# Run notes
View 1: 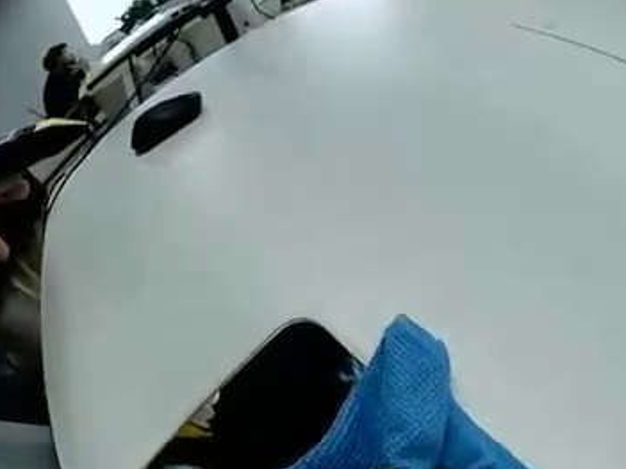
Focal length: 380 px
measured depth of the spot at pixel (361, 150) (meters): 0.251
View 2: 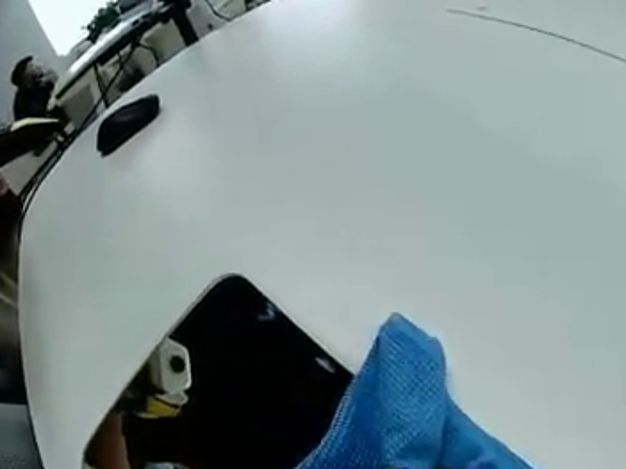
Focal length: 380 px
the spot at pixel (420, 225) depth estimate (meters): 0.184
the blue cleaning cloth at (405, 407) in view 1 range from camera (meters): 0.097
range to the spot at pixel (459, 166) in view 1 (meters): 0.209
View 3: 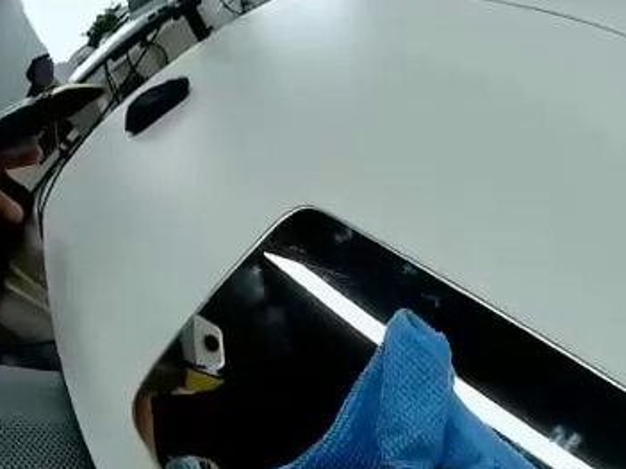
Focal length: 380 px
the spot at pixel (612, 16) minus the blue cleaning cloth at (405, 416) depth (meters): 0.200
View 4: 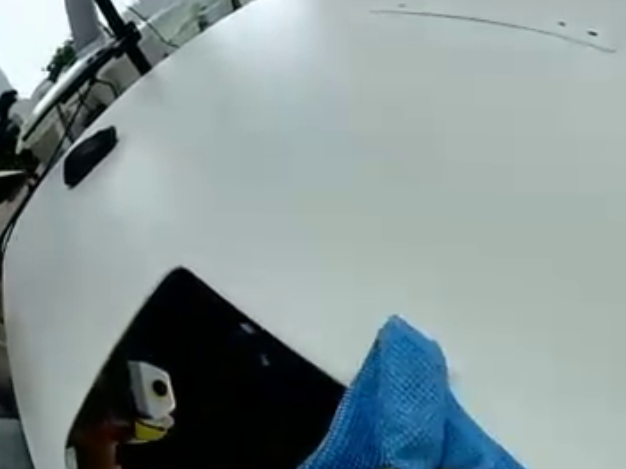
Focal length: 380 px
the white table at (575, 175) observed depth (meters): 0.169
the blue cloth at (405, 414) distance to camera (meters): 0.094
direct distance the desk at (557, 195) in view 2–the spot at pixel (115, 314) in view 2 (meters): 0.281
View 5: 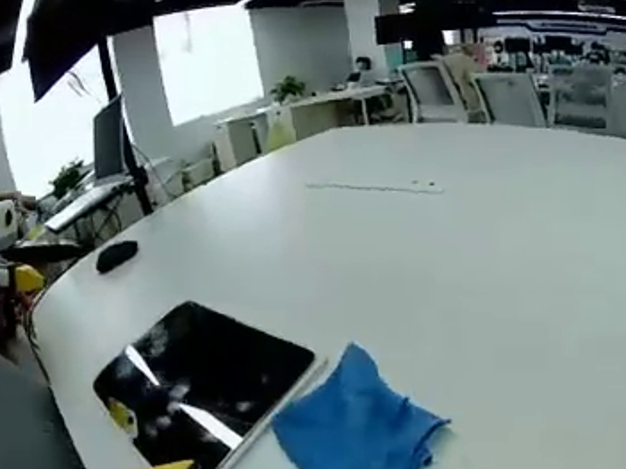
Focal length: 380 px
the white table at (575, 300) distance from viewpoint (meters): 0.265
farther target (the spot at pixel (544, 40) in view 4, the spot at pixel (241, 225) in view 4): spot at pixel (544, 40) in view 4
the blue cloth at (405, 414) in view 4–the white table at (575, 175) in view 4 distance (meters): 0.163
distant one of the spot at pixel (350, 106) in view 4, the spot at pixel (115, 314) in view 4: spot at pixel (350, 106) in view 4
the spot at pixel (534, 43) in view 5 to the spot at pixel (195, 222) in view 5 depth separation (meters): 3.519
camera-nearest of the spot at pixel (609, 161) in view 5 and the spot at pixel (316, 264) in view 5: spot at pixel (316, 264) in view 5
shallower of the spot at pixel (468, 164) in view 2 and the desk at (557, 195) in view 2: desk at (557, 195) in view 2
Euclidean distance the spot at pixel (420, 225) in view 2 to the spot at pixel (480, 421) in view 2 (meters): 0.101
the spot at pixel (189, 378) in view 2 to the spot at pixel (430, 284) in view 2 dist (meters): 0.125
